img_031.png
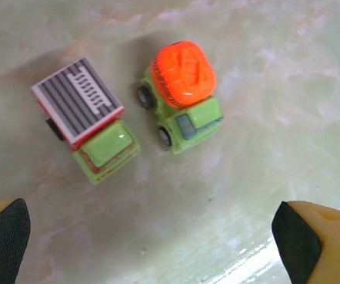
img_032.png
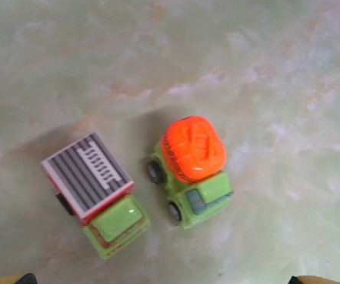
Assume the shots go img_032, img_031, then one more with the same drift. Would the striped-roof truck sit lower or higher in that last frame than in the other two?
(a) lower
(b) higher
b
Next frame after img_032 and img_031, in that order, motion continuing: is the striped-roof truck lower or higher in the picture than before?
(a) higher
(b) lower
a
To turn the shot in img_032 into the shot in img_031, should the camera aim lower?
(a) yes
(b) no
a
